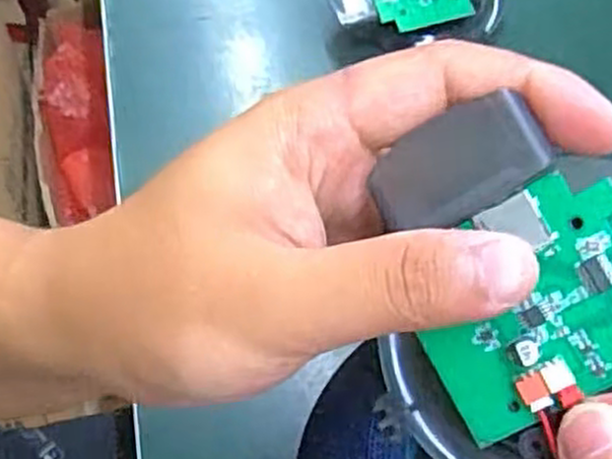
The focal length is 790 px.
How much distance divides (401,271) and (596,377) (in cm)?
5.6

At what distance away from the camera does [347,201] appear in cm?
21.7

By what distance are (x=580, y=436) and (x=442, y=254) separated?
0.053 meters

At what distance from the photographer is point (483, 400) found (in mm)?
202

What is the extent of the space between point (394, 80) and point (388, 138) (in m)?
0.015

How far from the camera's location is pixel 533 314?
0.198m

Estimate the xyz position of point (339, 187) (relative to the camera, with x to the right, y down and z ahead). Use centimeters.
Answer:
(0.9, -1.1, 21.4)

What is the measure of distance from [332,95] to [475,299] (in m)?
0.064

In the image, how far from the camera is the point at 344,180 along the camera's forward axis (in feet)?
0.698

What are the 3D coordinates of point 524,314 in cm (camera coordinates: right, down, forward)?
(5.5, 2.2, 19.9)

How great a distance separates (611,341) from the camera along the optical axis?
0.634ft

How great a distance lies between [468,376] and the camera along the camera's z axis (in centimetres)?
20.3

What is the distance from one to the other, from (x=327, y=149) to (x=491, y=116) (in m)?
0.042

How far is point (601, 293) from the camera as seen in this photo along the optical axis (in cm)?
19.4

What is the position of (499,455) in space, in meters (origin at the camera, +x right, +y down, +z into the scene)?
(0.052, 0.061, 0.208)

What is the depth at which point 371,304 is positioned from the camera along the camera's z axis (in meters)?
0.189

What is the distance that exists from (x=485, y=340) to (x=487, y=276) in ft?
0.066

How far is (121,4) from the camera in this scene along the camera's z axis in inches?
20.39
